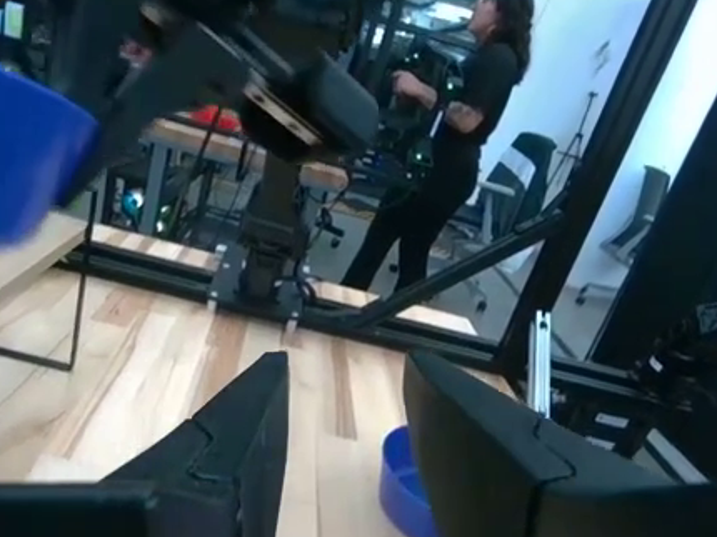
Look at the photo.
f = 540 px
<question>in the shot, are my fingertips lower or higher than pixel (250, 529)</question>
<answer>higher</answer>
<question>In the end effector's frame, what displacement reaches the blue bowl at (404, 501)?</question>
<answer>2.8 inches right / 10.0 inches down / 9.8 inches forward</answer>
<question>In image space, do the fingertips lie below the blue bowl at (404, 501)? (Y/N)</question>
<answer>N</answer>
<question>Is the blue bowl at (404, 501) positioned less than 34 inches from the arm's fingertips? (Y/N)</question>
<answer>Y</answer>
